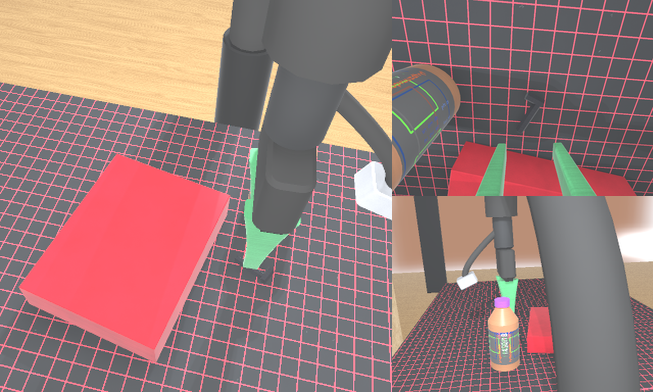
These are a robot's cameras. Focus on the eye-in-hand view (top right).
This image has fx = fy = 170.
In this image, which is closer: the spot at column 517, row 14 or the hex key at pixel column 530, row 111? The spot at column 517, row 14.
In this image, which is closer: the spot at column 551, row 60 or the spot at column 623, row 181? The spot at column 551, row 60.
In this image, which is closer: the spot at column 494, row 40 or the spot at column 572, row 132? The spot at column 494, row 40.
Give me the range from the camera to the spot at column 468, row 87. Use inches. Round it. 6 inches.
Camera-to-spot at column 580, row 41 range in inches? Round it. 6 inches.
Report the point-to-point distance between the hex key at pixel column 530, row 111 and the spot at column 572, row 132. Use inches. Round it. 2 inches.
